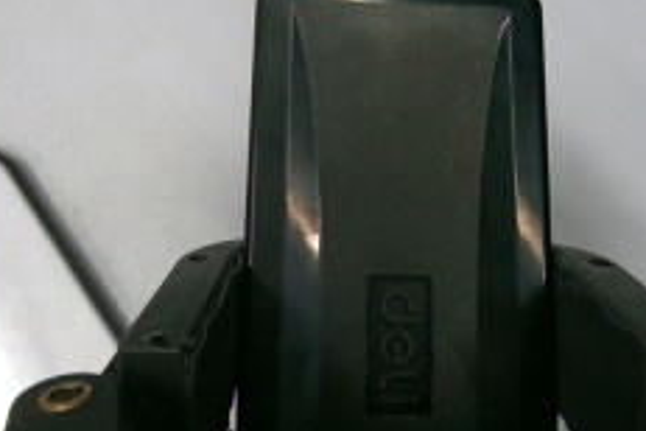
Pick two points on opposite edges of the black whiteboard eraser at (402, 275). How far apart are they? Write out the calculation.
Real size ≈ 4.1 cm
Edge pixels: (250, 275), (549, 275)
Apparent size = 549 - 250 = 299 px
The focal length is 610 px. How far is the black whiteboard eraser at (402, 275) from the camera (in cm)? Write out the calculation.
Depth = focal length * real size / apparent size = 610 * 4.1 / 299 = 8.4 cm
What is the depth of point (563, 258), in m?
0.09
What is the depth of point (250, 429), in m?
0.08
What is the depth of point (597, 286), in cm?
7.8
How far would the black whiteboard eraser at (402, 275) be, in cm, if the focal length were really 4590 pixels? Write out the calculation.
Depth = focal length * real size / apparent size = 4590 * 4.1 / 299 = 62.9 cm
